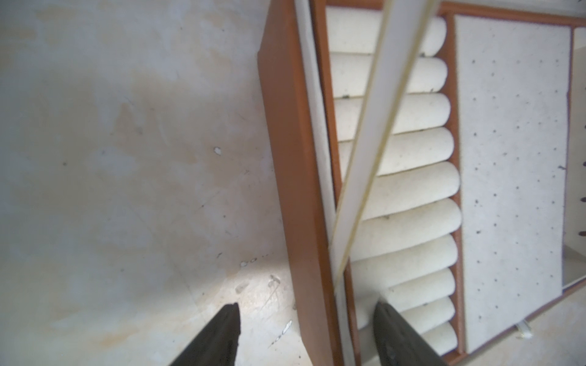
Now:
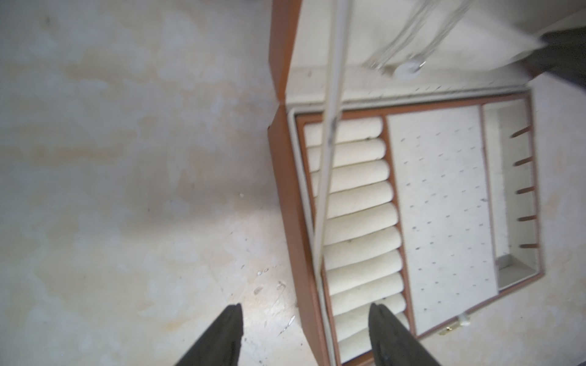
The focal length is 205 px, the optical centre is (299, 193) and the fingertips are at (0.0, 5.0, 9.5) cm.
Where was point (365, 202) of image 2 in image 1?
[415, 156]
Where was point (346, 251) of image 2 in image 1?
[382, 233]
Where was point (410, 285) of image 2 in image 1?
[464, 285]
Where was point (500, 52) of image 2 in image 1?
out of view
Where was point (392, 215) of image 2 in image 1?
[452, 180]
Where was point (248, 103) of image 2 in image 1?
[229, 11]
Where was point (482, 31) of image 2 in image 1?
out of view
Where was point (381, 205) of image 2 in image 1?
[436, 163]
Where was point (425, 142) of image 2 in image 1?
[501, 72]
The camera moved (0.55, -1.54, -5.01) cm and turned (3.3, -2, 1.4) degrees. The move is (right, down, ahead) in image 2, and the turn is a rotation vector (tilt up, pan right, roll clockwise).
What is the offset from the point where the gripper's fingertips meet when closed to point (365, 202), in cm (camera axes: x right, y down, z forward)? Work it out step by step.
Match in image 1: (415, 156)
Lens distortion: small
With the camera's turn undone = (415, 156) rotated by (-3.3, 2, -1.4) degrees = (423, 165)
Shift in x = 423 - 365 = 58 px
Pixels from centre = 423 - 299 = 124 px
Depth = (focal length * move right - pixels from centre * move ahead) / shift = (205 * 0.55 - 124 * (-5.01)) / 58 = (112.75 - (-621.24)) / 58 = 733.99 / 58 = 12.7 cm
Right of the camera = (x - centre x) * depth / focal length = (365 - 299) * 12.7 / 205 = 4.1 cm
Down from the camera = (y - centre y) * depth / focal length = (202 - 193) * 12.7 / 205 = 0.6 cm
From the fingertips = (right, down, depth) - fingertips = (4.1, 0.6, 12.7) - (0.0, 5.0, 9.5) = (4.1, -4.4, 3.2) cm
Between the fingers? no
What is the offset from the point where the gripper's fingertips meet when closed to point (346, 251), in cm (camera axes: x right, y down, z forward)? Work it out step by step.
Match in image 1: (382, 233)
Lens distortion: small
With the camera's turn undone = (382, 233) rotated by (-3.3, 2, -1.4) degrees = (393, 244)
Shift in x = 393 - 346 = 47 px
Pixels from centre = 393 - 299 = 94 px
Depth = (focal length * move right - pixels from centre * move ahead) / shift = (205 * 0.55 - 94 * (-5.01)) / 47 = (112.75 - (-470.94)) / 47 = 583.69 / 47 = 12.4 cm
Right of the camera ~ 2.8 cm
Down from the camera ~ 3.3 cm
From the fingertips = (right, down, depth) - fingertips = (2.8, 3.3, 12.4) - (0.0, 5.0, 9.5) = (2.8, -1.7, 2.9) cm
Between the fingers? no
